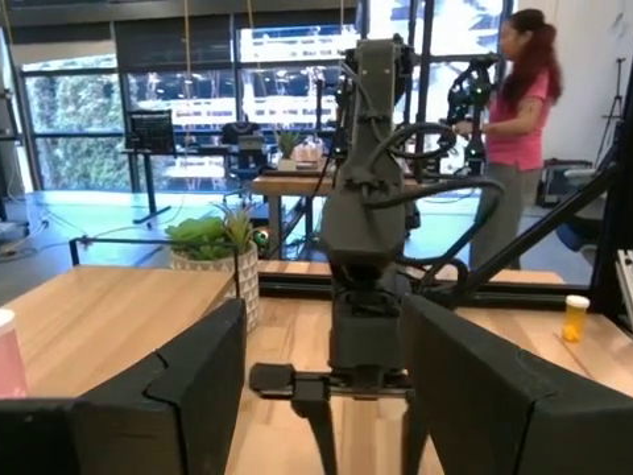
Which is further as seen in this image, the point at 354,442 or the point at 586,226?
the point at 586,226

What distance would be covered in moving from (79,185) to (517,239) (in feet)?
15.684

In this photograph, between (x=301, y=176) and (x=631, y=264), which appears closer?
(x=631, y=264)

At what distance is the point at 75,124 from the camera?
4331 mm

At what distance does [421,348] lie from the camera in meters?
0.093

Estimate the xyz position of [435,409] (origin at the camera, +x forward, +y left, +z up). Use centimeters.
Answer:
(8.7, -2.4, -3.5)

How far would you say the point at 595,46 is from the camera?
151.16 inches

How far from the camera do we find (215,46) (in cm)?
409.8

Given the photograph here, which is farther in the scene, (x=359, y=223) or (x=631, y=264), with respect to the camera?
(x=631, y=264)

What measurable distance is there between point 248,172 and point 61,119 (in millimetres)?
2308

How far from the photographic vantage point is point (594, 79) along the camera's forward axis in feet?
12.805

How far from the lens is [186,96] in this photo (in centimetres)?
419.3

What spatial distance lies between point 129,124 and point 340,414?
399.7 centimetres

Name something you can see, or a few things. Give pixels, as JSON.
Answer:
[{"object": "person", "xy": [512, 126]}]

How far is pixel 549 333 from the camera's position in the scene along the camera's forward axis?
0.654 m

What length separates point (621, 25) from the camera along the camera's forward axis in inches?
149.25

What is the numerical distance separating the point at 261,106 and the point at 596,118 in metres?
3.033

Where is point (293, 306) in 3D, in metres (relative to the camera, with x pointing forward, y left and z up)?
(0.727, 0.041, -0.118)
